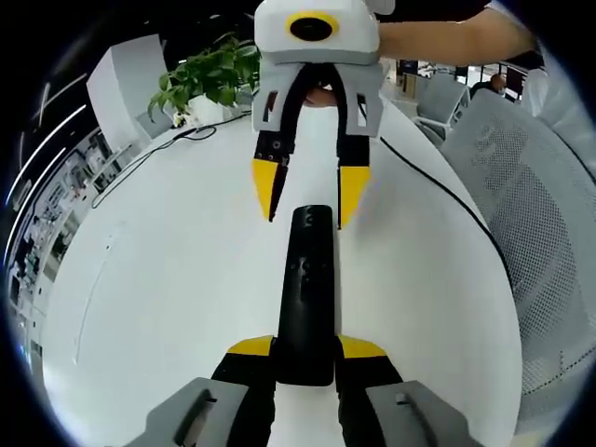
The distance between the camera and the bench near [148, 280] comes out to 0.18 m.
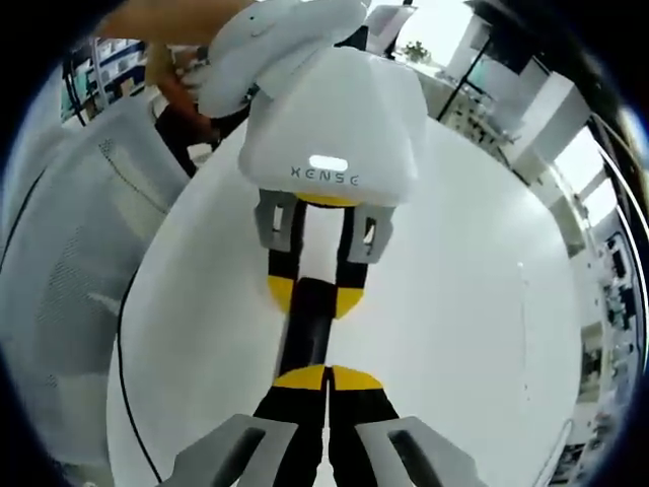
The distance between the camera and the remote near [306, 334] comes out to 0.18 m.
